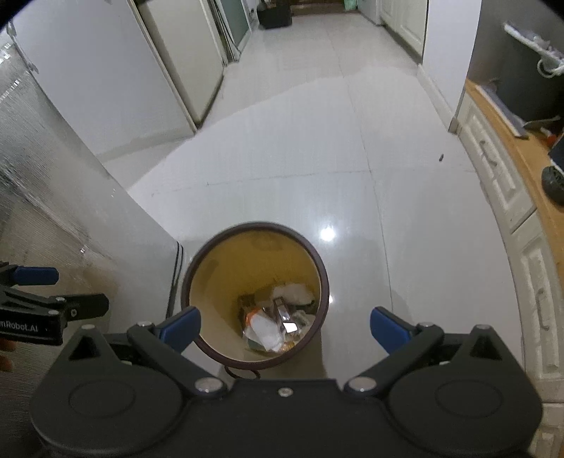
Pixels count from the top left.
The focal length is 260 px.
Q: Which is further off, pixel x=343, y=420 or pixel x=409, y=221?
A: Pixel x=409, y=221
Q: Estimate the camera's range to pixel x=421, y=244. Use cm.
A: 66.5 centimeters
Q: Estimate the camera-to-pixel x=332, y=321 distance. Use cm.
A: 62.1 centimeters
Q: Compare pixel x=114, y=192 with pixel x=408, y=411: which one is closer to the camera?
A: Pixel x=408, y=411
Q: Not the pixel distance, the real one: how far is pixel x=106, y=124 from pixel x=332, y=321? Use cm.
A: 122.7 centimeters
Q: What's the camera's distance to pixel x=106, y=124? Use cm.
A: 89.3 centimeters
